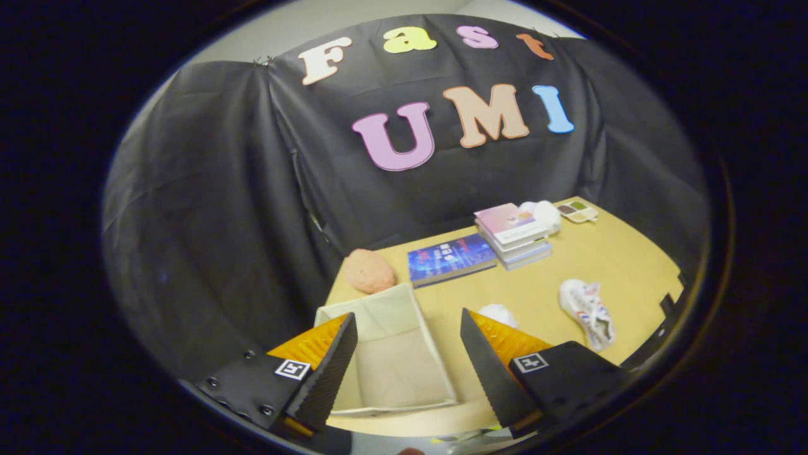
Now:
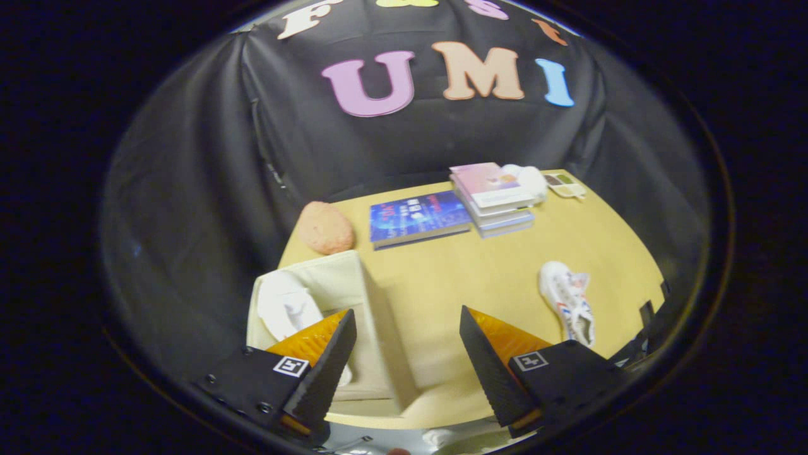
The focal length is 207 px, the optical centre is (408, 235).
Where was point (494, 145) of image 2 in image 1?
[510, 184]
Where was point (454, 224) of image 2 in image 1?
[482, 261]
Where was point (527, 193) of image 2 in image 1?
[542, 225]
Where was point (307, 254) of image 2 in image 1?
[354, 294]
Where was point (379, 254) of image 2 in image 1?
[419, 292]
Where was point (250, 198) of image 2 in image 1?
[296, 244]
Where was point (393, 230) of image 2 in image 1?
[430, 271]
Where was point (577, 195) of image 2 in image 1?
[590, 218]
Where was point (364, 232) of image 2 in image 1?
[404, 274]
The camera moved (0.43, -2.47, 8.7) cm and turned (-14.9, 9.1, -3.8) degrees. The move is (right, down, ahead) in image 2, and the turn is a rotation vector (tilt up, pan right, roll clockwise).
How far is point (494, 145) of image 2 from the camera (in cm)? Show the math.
In image 1: (510, 184)
Lens distortion: too large to triangulate
Depth by eye ~ 73.1 cm
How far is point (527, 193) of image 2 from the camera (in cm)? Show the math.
In image 1: (542, 225)
Lens distortion: too large to triangulate
Depth by eye ~ 48.5 cm
